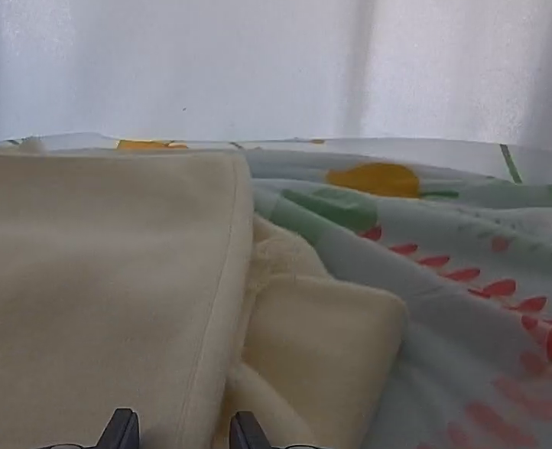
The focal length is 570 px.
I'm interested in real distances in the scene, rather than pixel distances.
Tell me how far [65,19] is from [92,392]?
30.2 centimetres

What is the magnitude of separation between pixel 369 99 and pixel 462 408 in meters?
0.262

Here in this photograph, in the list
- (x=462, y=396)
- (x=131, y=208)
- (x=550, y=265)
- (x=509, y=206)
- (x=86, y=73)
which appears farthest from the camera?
(x=86, y=73)

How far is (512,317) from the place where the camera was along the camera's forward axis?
8.91 inches

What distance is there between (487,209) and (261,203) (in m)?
0.153

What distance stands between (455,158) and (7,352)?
0.328m

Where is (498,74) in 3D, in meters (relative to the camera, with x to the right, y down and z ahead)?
(0.164, -0.111, 0.386)

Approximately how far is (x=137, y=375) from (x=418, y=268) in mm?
145

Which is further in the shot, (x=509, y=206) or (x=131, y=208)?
(x=509, y=206)

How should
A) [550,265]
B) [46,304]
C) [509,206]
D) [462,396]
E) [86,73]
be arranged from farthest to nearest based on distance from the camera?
1. [86,73]
2. [509,206]
3. [550,265]
4. [462,396]
5. [46,304]

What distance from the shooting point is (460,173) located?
0.381 m

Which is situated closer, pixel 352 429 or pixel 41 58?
pixel 352 429

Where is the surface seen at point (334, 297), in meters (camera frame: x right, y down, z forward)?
(0.023, 0.028, 0.219)

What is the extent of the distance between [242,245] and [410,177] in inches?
7.79

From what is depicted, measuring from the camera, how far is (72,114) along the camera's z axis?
407 mm

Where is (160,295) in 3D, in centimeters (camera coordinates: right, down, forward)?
(-3.7, 2.3, 18.0)

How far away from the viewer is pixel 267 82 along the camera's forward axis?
40.4cm

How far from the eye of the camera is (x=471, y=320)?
0.230 m

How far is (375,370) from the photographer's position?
20.1cm

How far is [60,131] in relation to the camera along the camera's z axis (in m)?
0.413

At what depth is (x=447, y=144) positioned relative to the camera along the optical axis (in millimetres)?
405

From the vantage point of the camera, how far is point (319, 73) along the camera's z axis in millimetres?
400

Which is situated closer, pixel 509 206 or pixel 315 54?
pixel 509 206
